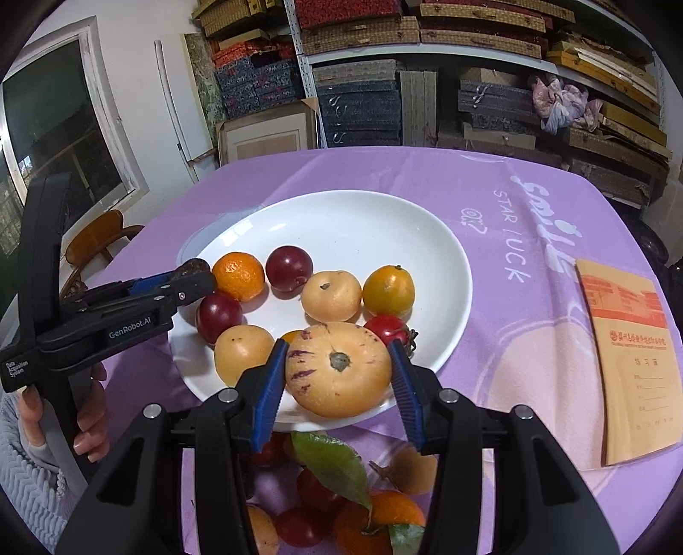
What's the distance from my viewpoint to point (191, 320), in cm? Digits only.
20.3
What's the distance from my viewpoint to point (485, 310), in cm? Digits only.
19.0
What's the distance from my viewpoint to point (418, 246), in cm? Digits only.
23.2
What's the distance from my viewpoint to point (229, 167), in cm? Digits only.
61.1
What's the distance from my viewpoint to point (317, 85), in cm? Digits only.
100.7
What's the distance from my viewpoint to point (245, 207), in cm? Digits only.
39.8
